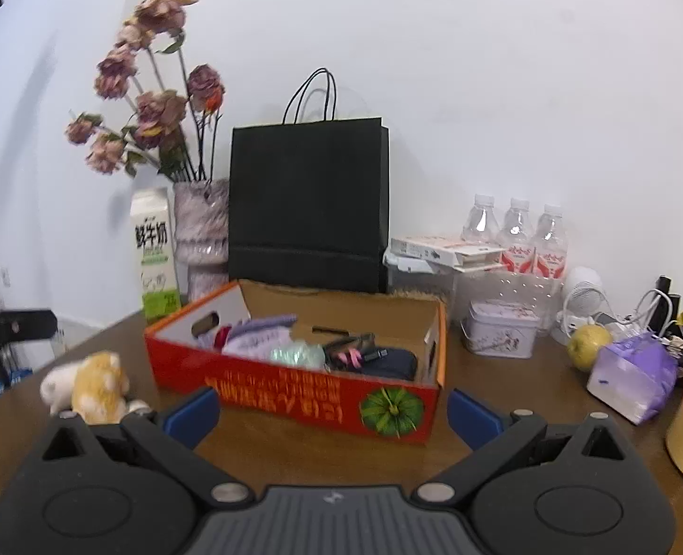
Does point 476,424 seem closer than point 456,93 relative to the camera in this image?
Yes

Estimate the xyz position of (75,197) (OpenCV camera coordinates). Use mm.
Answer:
(-762, -250, 778)

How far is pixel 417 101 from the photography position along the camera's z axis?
53.2cm

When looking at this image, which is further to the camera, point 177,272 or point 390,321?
point 177,272

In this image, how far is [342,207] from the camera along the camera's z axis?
19.60 inches

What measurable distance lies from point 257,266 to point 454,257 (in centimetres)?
30.5

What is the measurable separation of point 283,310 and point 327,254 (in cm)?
11.6

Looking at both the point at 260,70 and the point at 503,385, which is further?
the point at 260,70

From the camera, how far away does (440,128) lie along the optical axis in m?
0.536

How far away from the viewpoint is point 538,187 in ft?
1.689

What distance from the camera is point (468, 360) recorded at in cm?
45.8

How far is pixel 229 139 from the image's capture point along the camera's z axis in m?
0.630

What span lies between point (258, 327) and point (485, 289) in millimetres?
358

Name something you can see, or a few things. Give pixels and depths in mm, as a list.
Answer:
- purple pack (630,377): 299 mm
- red cardboard box (296,391): 312 mm
- tin (498,335): 459 mm
- apple (588,346): 388 mm

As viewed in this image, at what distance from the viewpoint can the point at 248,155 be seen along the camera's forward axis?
0.521m

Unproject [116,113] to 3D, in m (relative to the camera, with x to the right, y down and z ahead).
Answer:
(-0.556, -0.426, 0.677)

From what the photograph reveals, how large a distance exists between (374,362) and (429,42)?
531 mm

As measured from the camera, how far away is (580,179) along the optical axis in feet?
1.602
